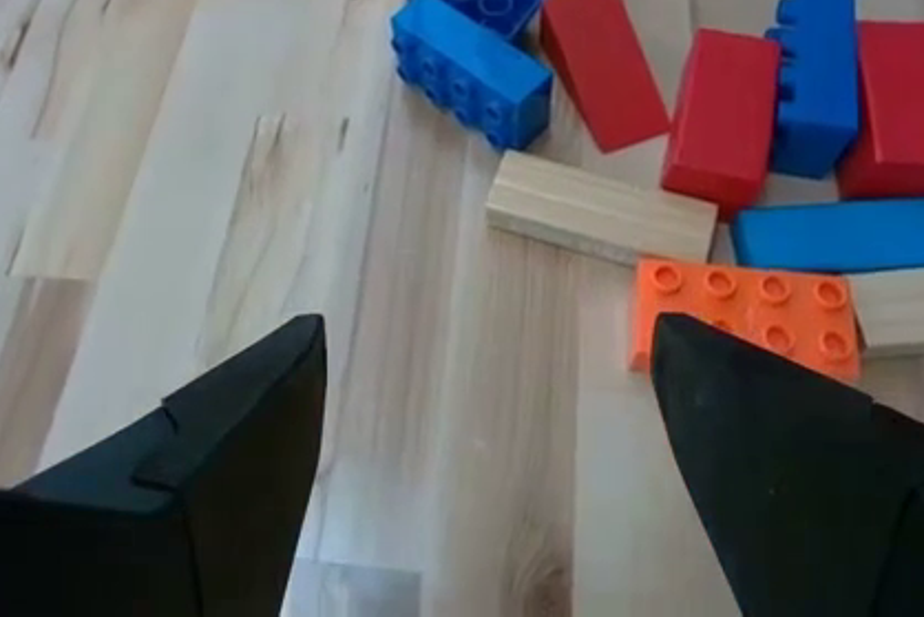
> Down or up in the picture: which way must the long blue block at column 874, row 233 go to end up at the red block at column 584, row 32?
up
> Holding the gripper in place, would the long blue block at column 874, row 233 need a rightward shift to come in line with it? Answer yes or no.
no
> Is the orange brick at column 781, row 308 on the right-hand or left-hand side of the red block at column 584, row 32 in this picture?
right
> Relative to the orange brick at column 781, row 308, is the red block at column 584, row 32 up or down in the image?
up
